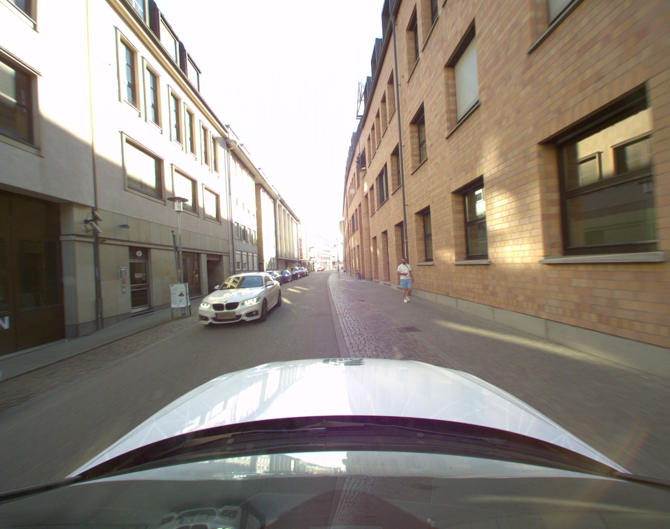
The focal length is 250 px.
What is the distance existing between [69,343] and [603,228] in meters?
12.2

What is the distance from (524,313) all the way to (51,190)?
40.3 ft

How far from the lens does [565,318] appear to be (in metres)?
4.14

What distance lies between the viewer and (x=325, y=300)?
11.0 m

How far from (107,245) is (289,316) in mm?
7156

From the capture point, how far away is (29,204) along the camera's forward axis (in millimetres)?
6898

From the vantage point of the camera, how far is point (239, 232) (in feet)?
71.5

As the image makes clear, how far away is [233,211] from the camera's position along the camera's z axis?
2064cm

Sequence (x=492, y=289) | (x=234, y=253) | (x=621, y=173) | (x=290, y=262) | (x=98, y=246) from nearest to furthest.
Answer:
(x=621, y=173) → (x=492, y=289) → (x=98, y=246) → (x=234, y=253) → (x=290, y=262)

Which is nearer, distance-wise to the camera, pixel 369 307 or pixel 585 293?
pixel 585 293

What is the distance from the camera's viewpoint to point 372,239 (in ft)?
63.9

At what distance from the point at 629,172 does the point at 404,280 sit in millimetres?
6678

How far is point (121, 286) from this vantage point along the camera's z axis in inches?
367

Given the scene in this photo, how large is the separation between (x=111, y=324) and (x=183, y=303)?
240 cm

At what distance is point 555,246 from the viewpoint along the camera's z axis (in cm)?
454

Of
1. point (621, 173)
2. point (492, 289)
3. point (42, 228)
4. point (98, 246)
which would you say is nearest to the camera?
point (621, 173)

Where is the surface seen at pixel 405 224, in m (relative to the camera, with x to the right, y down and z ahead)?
(2.93, -1.68, 11.21)

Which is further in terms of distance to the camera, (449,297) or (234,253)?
(234,253)

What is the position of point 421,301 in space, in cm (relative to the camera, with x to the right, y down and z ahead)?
(308, 142, 948)

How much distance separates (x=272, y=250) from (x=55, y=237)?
85.5ft

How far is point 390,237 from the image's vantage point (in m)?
14.4

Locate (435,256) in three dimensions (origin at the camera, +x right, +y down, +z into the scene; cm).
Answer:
(335, -23, 876)

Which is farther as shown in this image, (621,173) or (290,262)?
(290,262)
